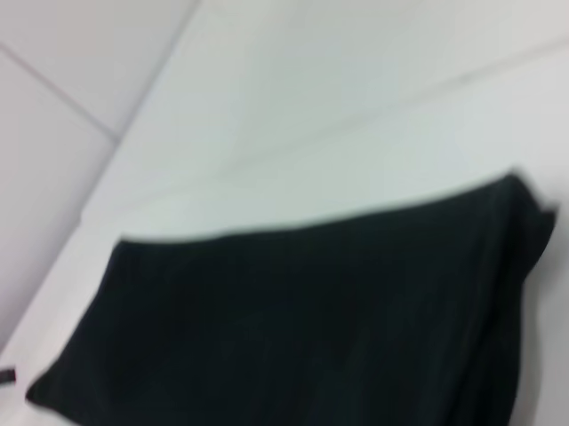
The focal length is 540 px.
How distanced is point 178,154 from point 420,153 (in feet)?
1.443

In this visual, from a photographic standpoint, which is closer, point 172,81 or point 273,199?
point 273,199

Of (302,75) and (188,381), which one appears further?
(302,75)

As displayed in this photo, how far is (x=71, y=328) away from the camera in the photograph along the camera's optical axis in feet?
2.220

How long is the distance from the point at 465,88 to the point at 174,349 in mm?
333

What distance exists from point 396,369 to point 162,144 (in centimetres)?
61.8

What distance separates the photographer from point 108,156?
101.6 centimetres

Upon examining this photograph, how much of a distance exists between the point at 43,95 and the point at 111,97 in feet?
0.412

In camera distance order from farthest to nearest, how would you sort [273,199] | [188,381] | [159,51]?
[159,51]
[273,199]
[188,381]

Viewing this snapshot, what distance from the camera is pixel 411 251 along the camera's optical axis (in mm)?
359

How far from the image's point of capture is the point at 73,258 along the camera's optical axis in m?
0.827

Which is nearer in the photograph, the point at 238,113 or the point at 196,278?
the point at 196,278

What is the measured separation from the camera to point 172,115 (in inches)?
34.89

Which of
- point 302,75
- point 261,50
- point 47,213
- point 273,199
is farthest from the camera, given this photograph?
point 47,213

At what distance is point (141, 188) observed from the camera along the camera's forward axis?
79.2 cm

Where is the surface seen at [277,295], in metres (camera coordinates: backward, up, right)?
(-0.431, -0.064, -0.009)

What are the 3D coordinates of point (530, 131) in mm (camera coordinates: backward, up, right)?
(-353, 54, 156)

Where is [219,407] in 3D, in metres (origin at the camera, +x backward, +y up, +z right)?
(-0.404, -0.144, -0.053)

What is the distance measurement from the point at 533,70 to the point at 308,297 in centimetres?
22.8

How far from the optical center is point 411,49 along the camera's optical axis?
1.654 ft

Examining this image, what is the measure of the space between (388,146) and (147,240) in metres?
0.345

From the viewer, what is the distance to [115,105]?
103.1 cm

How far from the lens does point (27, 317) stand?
0.814m
